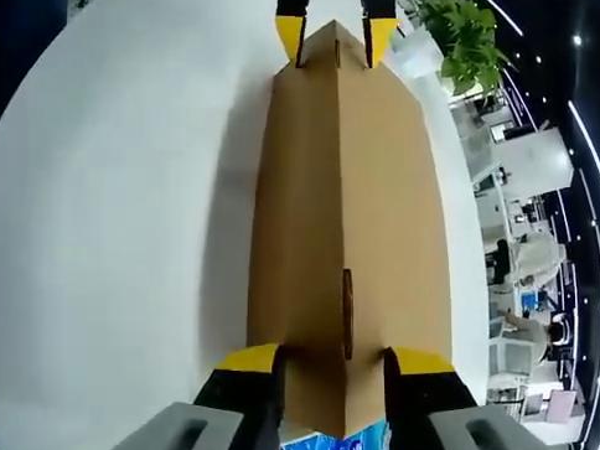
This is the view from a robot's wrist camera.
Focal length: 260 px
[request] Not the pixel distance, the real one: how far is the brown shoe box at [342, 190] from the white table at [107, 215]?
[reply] about 14.2 centimeters
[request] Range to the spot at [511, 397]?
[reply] about 181.1 centimeters
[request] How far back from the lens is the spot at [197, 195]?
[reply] about 17.8 centimeters
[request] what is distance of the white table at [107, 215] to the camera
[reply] about 13.1 centimeters
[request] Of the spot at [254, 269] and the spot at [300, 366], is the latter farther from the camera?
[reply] no
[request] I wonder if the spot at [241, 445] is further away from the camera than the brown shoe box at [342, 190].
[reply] no
